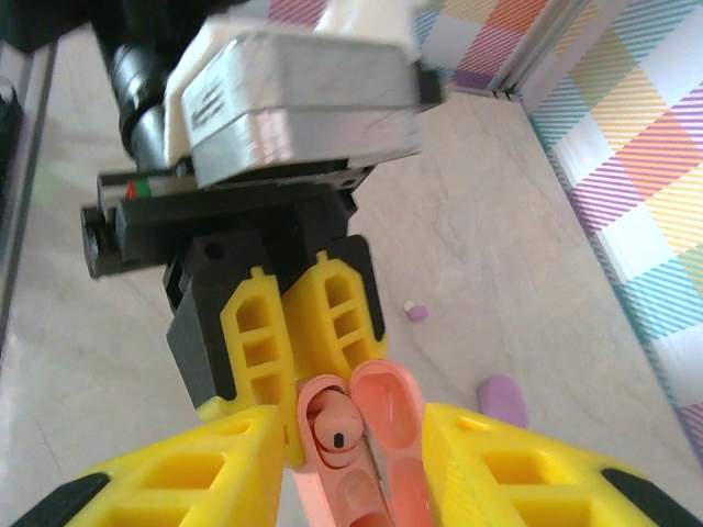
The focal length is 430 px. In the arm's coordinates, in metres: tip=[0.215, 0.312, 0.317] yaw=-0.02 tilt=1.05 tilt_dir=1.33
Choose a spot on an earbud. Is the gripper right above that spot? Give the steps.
Earbud: at (337, 427)
Spot straight below the gripper: (298, 456)
Error right in the picture ≈ 0.010 m
Error up in the picture ≈ 0.008 m
Picture right, in the arm's axes = (cos(yaw), sin(yaw)) = (cos(-0.02), sin(-0.02)) = (1.000, -0.020)
Picture up, in the arm's axes = (-sin(yaw), cos(yaw)) = (0.020, 1.000)
Move = error right * picture right + error up * picture up = 0.010 * (1.000, -0.020) + 0.008 * (0.020, 1.000) = (0.010, 0.008) m
Goal = tip + move = (0.215, 0.312) + (0.010, 0.008) = (0.225, 0.320) m
Length of the move = sqrt(0.010^2 + 0.008^2) = 0.013 m
Lined up (within 0.02 m)? 0.013 < 0.02, so yes
